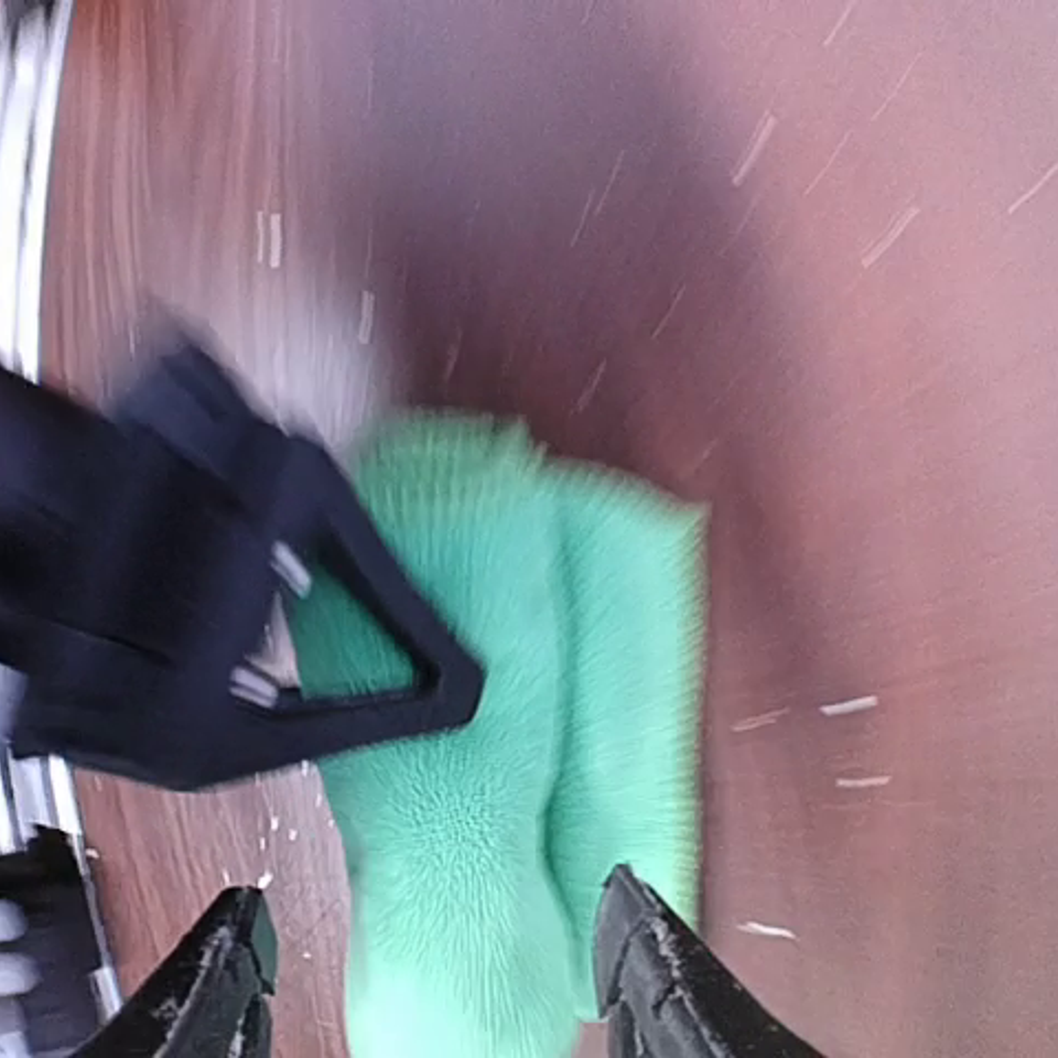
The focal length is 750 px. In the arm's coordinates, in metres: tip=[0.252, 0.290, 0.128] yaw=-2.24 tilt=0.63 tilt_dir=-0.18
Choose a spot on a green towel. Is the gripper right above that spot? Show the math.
Green towel: pixel (488, 832)
Where the gripper would land: (561, 779)
Error right in the image ≈ -0.015 m
Error up in the image ≈ -0.010 m
Image right, in the arm's axes = (cos(yaw), sin(yaw)) = (cos(-2.24), sin(-2.24)) = (-0.620, -0.784)
Image up, in the arm's axes = (-sin(yaw), cos(yaw)) = (0.784, -0.620)
Move = error right × image right + error up × image up = -0.015 × (-0.620, -0.784) + (-0.010) × (0.784, -0.620) = (0.001, 0.018) m
New position = tip + move = (0.252, 0.290) + (0.001, 0.018) = (0.253, 0.308) m
Length of the move = √(0.001² + 0.018²) = 0.018 m
Lined up (within 0.02 m)? 0.018 < 0.02, so yes
